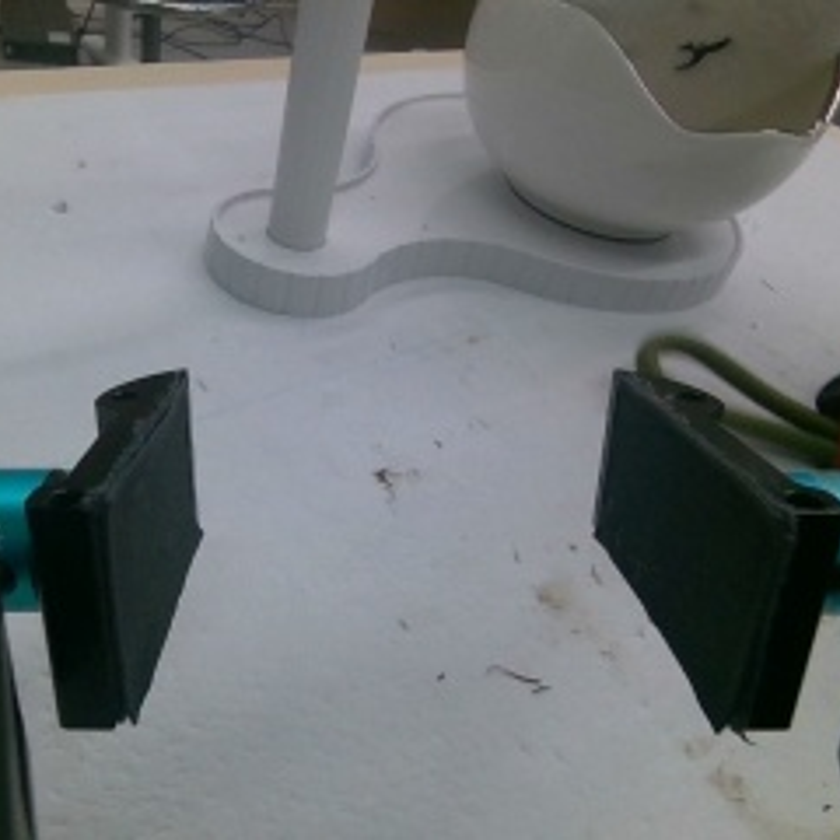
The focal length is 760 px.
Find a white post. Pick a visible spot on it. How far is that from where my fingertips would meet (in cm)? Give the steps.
Where the fingertips would meet: pixel (397, 470), depth ~ 11.4 cm
White post: pixel (299, 222), depth ~ 24.9 cm
Ahead = object depth - fingertip depth = 24.9 - 11.4 = 13.5 cm
Right of the fingertips ~ -2.1 cm
Down from the fingertips ~ -7.2 cm
Total distance = sqrt(ahead**2 + right**2 + down**2) = sqrt(13.5**2 + (-2.1)**2 + (-7.2)**2) = 15.4 cm
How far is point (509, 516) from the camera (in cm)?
20.3
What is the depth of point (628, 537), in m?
0.099
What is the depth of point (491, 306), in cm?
27.7
